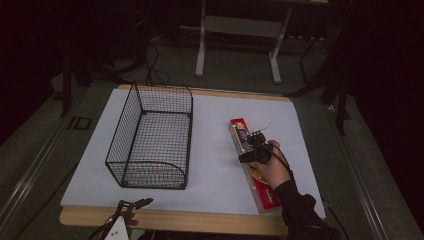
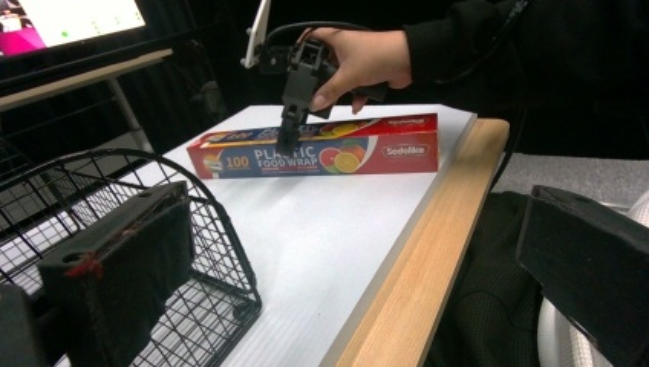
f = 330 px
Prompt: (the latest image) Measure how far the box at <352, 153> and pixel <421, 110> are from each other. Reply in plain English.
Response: The actual distance between the box at <352, 153> and pixel <421, 110> is close to 218 millimeters.

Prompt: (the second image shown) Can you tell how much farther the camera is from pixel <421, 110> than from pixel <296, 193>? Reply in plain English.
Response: How much farther pixel <421, 110> is than pixel <296, 193> from the camera: 153 millimeters.

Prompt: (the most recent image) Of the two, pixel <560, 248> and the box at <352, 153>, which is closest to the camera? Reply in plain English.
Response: For pixel <560, 248> versus the box at <352, 153>, closer to the camera is pixel <560, 248>.

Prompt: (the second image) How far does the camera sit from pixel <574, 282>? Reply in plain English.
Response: The distance from the camera to pixel <574, 282> is 71 millimeters.

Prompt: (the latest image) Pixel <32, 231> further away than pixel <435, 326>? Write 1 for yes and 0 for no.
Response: 1

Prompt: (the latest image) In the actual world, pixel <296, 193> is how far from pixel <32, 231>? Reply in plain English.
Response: The segment joining pixel <296, 193> and pixel <32, 231> has a length of 377 millimeters.

